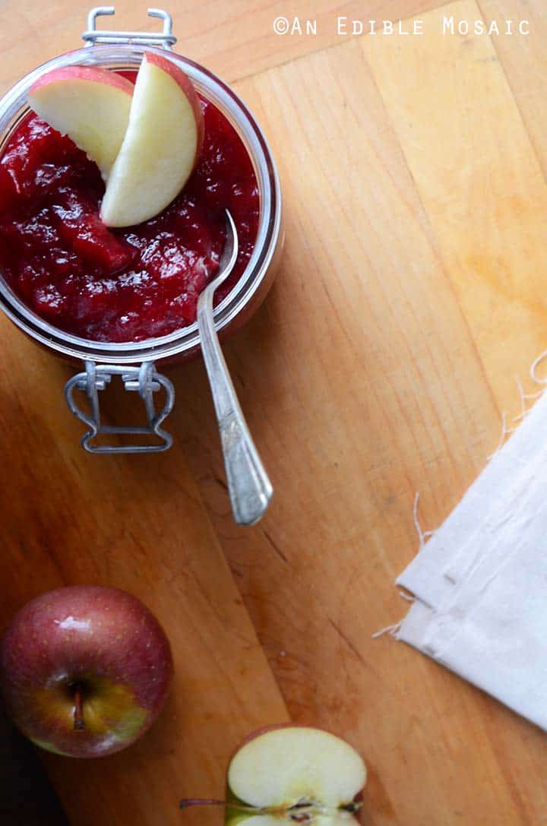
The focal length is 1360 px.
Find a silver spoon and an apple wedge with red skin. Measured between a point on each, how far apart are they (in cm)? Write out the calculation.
Silver spoon: at (227, 406), depth ≈ 48.4 cm
Apple wedge with red skin: at (153, 144), depth ≈ 50.3 cm
Gap across the image ≈ 10.1 cm
Depth gap = 50.3 − 48.4 = 1.9 cm
Straight-line distance = √(gap across the image² + depth gap²) = √(10.1² + 1.9²) = 10.3 cm
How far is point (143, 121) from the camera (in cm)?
49.9
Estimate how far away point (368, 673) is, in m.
0.609
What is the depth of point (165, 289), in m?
0.520
